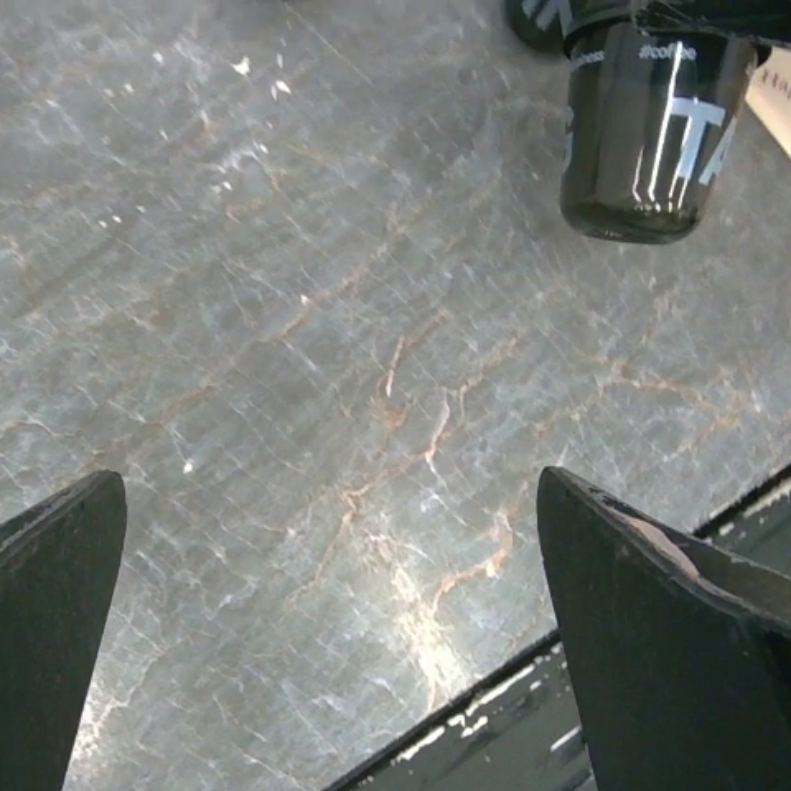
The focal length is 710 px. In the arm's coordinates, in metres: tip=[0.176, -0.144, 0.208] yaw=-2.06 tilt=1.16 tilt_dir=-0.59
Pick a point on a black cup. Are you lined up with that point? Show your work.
Black cup: at (658, 89)
Spot straight below the gripper: (238, 545)
Offset right in the picture ~ 0.160 m
Offset up in the picture ~ 0.183 m
Picture right, in the arm's axes = (cos(yaw), sin(yaw)) = (cos(-2.06), sin(-2.06)) = (-0.470, -0.883)
Picture up, in the arm's axes = (-sin(yaw), cos(yaw)) = (0.883, -0.470)
Move = offset right * picture right + offset up * picture up = 0.160 * (-0.470, -0.883) + 0.183 * (0.883, -0.470) = (0.086, -0.227) m
New position = tip + move = (0.176, -0.144) + (0.086, -0.227) = (0.262, -0.371) m
Distance to move = sqrt(0.086**2 + (-0.227)**2) = 0.243 m
Lined up (within 0.02 m)? 0.243 >= 0.02, so no
